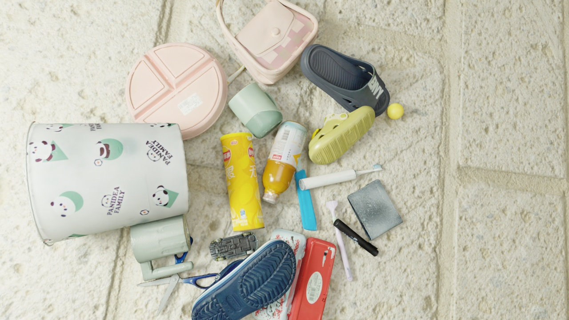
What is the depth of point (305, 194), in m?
0.938
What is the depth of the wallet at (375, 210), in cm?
97.5
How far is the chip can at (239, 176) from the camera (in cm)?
89.5
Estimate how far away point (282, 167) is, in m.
0.888
